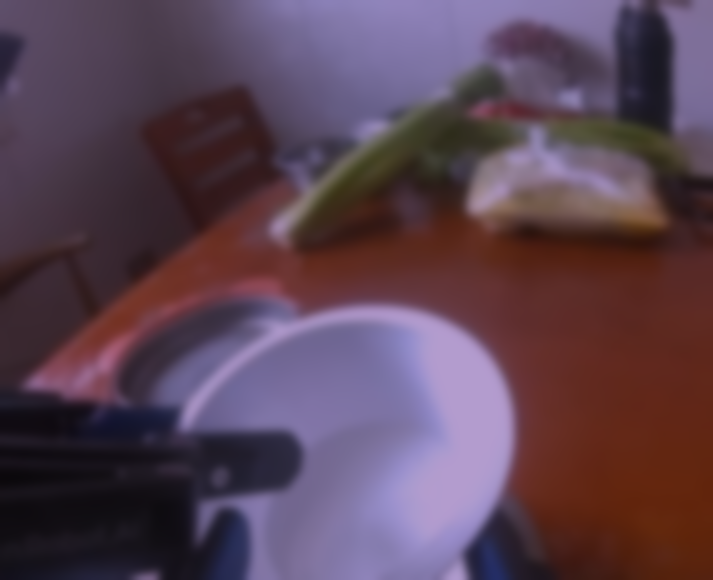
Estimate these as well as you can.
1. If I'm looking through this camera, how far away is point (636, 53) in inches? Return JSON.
{"answer_in": 24.8}
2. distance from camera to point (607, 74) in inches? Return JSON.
{"answer_in": 40.1}
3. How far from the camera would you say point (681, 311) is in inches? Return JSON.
{"answer_in": 13.9}
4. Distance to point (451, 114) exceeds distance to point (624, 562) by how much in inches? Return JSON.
{"answer_in": 16.9}
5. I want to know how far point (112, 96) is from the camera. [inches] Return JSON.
{"answer_in": 47.8}
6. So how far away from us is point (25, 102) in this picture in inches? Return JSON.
{"answer_in": 37.6}
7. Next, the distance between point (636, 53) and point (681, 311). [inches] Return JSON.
{"answer_in": 20.1}
